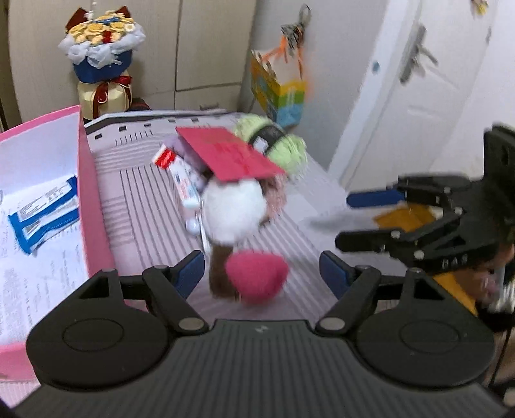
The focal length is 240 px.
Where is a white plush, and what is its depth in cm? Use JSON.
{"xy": [235, 208], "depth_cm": 24.3}
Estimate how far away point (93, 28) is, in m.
0.404
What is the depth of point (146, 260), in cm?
23.9
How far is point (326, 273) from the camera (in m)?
0.130
